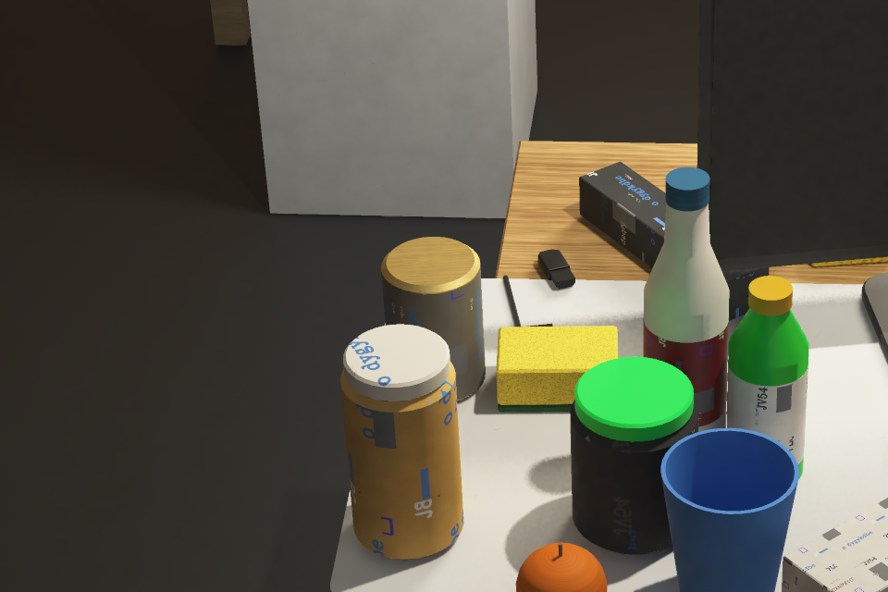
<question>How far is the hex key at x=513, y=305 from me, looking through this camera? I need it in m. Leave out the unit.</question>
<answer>1.88</answer>
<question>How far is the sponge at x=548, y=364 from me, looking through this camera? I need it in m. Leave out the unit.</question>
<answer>1.76</answer>
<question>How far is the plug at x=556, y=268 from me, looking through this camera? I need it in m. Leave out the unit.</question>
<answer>1.91</answer>
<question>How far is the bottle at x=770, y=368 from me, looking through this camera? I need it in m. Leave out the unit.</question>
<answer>1.62</answer>
